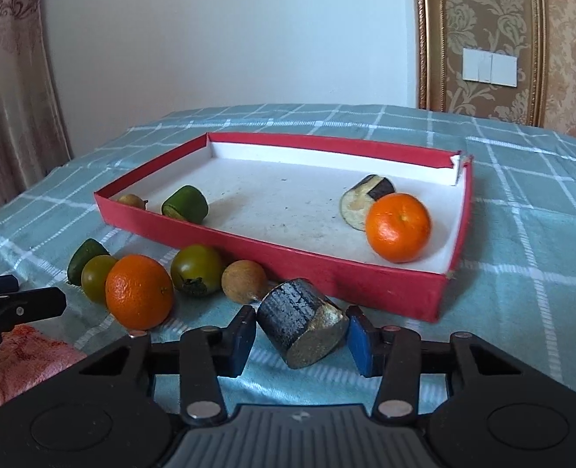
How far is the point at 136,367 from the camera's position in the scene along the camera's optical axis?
0.227ft

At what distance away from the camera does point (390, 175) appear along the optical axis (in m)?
0.319

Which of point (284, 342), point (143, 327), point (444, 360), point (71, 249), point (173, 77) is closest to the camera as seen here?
point (444, 360)

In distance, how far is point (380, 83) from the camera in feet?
2.737

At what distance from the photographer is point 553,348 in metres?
0.131

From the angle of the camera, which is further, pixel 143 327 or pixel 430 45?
pixel 430 45

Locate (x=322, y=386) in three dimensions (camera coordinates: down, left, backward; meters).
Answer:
(0.072, -0.016, -0.141)

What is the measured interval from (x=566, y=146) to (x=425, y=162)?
15.16 inches

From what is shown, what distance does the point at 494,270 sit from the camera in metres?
0.192

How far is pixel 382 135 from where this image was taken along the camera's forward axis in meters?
0.448

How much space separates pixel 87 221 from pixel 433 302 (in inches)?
13.57

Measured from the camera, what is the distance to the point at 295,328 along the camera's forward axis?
0.121 m

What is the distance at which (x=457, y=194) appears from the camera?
277 mm

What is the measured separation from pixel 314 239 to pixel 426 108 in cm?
70.6

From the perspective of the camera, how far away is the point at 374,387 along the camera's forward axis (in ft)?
0.449

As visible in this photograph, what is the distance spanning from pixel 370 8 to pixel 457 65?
11.16 inches

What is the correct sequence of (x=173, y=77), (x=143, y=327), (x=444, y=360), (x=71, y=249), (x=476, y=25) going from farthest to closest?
(x=173, y=77) > (x=476, y=25) > (x=71, y=249) > (x=143, y=327) > (x=444, y=360)

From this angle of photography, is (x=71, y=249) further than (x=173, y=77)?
No

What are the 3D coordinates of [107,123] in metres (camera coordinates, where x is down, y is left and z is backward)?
(-0.396, 0.655, -1.001)

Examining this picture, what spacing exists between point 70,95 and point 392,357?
52.06 inches

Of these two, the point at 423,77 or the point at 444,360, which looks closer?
the point at 444,360

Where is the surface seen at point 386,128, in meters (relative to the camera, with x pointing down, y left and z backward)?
(-0.167, -0.154, -0.479)

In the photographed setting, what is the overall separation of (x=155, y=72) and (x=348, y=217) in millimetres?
947
